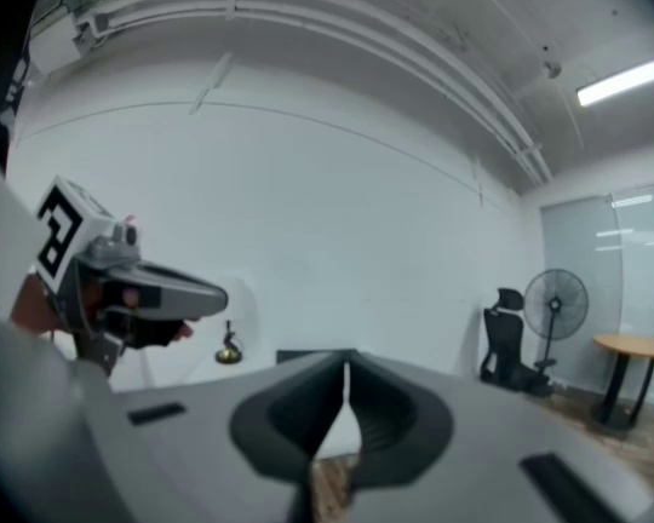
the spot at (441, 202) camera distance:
1.28 meters
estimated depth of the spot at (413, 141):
1.28 meters
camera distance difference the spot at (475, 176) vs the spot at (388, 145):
0.30 meters
